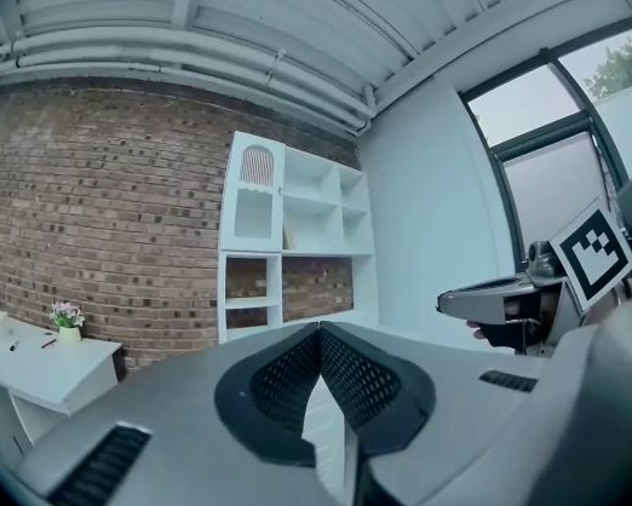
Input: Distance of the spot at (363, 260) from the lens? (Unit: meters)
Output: approximately 1.393 meters
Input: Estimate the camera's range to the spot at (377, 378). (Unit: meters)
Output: approximately 0.065 meters
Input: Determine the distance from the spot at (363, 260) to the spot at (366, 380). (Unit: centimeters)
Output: approximately 136.7 centimeters
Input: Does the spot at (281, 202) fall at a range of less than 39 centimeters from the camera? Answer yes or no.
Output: no
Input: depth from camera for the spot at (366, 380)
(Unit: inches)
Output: approximately 2.8 inches
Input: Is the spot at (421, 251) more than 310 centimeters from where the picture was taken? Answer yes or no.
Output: no
